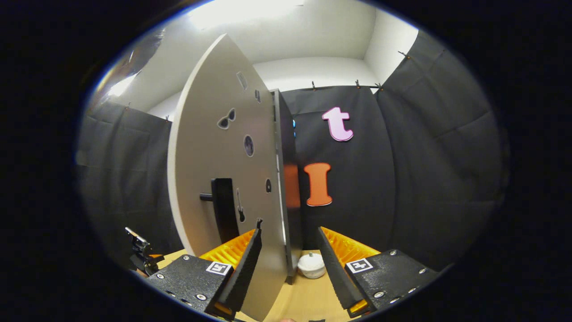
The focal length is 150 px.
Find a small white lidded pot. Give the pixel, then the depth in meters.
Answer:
[311,264], 0.380 meters

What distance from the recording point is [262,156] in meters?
0.283

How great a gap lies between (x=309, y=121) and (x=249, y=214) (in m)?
0.615

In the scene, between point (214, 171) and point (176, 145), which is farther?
point (214, 171)

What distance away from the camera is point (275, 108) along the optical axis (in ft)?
1.249

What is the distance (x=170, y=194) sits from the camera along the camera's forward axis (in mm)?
88

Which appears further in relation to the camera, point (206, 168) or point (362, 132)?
point (362, 132)

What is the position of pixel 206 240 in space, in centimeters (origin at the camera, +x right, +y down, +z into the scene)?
(-7.8, 8.3, 10.4)

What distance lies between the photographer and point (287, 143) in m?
0.431

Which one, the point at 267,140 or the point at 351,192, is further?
the point at 351,192

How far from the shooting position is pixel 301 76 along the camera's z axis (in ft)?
3.880

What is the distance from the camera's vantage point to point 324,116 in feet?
2.195

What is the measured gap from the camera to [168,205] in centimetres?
77.5

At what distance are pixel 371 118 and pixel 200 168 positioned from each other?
76.3 cm

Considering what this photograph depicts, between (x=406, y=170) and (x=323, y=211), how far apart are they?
45.8 cm

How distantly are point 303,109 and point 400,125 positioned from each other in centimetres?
51.1

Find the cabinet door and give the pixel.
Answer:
[219,179]

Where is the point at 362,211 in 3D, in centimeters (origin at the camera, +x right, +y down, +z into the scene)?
(35.6, 25.4, 58.2)

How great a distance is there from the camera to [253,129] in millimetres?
251
